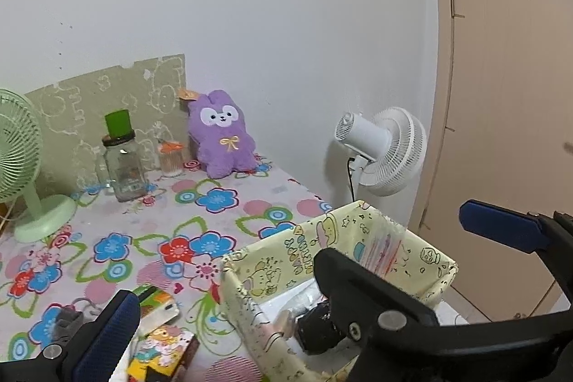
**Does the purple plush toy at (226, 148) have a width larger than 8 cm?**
Yep.

